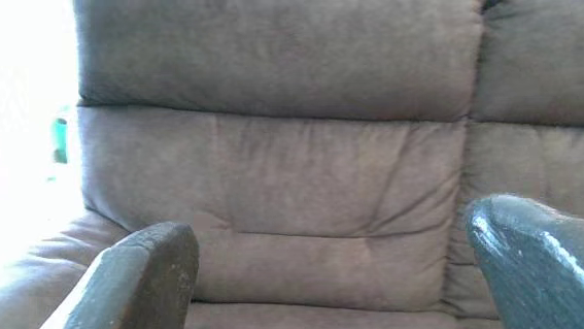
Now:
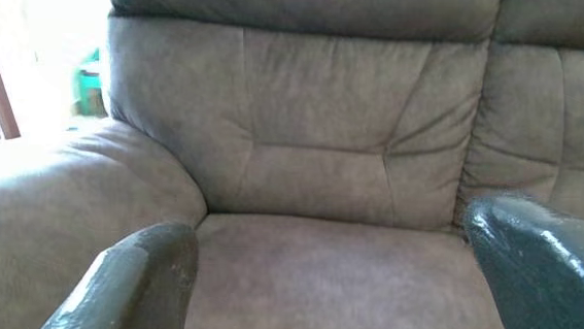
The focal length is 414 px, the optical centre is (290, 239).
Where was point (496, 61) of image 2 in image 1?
[475, 139]
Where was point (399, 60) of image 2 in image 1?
[377, 141]
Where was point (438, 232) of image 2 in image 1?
[427, 312]
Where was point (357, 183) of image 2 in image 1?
[342, 268]
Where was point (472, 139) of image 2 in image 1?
[456, 217]
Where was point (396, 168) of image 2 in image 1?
[380, 251]
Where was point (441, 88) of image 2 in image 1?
[421, 168]
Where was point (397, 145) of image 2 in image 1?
[380, 228]
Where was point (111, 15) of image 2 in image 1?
[79, 106]
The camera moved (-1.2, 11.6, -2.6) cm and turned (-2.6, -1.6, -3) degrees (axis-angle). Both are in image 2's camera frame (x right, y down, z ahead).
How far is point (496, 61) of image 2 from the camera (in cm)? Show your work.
In image 1: (475, 139)
Lens distortion: small
Corrected for the turn = (475, 139) rotated by (2.6, 1.6, 3) degrees = (497, 128)
Disparity in y = 128 - 61 = 67 px
Pixels from centre = 128 - 239 = -111 px
Depth = (focal length * move down - pixels from centre * move ahead) / disparity = (414 * 11.6 - (-111) * (-2.6)) / 67 = (4802.4 - 288.6) / 67 = 4513.8 / 67 = 67.4 cm
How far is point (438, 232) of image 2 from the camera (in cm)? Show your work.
In image 1: (427, 312)
Lens distortion: small
Corrected for the turn = (427, 312) rotated by (2.6, 1.6, 3) degrees = (435, 301)
Disparity in y = 301 - 232 = 69 px
Pixels from centre = 301 - 239 = 62 px
Depth = (focal length * move down - pixels from centre * move ahead) / disparity = (414 * 11.6 - 62 * (-2.6)) / 69 = (4802.4 - (-161.2)) / 69 = 4963.6 / 69 = 71.9 cm
